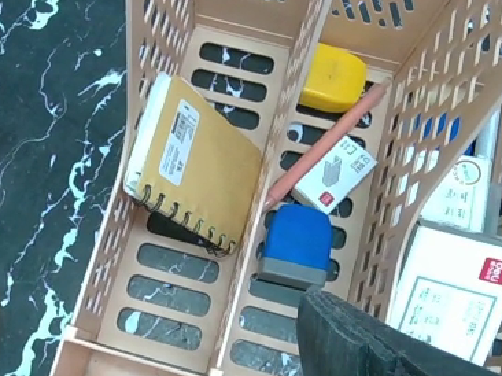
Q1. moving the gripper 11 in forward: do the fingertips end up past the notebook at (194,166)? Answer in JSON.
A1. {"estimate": true}

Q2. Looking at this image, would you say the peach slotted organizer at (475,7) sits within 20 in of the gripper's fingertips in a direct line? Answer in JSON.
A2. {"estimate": true}

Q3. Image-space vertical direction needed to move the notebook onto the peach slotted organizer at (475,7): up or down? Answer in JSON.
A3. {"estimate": "up"}

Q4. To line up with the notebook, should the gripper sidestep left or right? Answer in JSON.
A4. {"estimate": "right"}

